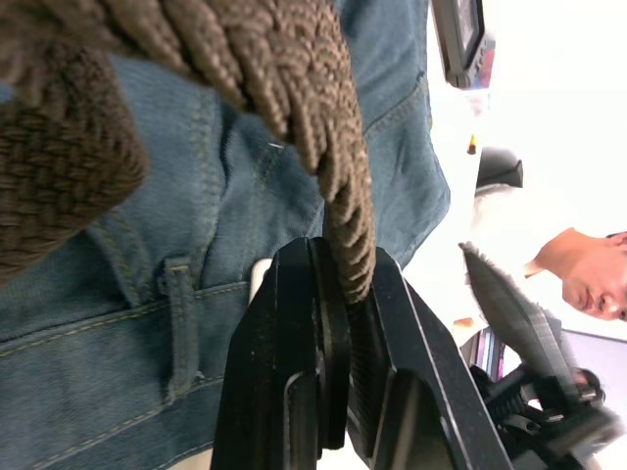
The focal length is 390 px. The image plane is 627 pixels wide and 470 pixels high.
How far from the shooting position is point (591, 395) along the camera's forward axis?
0.159m

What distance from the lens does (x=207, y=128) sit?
159mm

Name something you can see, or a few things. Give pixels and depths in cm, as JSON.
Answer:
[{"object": "braided belt", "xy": [343, 214], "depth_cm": 5.9}, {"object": "person", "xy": [588, 278], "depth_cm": 77.4}]

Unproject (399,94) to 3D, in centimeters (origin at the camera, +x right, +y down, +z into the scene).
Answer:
(6.4, -9.9, 27.6)

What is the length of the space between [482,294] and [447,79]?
0.377 m

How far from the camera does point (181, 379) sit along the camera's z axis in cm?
15.7

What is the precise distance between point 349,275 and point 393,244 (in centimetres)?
28.2

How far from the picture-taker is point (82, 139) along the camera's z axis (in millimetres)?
101

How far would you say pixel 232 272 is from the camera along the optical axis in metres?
0.174

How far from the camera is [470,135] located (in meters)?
0.564

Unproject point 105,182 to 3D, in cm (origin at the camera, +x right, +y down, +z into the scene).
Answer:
(-5.9, -1.4, 11.0)

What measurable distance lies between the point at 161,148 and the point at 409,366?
0.123m

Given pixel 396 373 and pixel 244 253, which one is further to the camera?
pixel 244 253

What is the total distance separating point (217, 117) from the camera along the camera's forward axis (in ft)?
0.535

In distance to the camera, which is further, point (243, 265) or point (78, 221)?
point (243, 265)

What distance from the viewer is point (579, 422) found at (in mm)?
155

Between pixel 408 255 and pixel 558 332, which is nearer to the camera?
pixel 558 332

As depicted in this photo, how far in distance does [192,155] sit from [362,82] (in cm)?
13.5
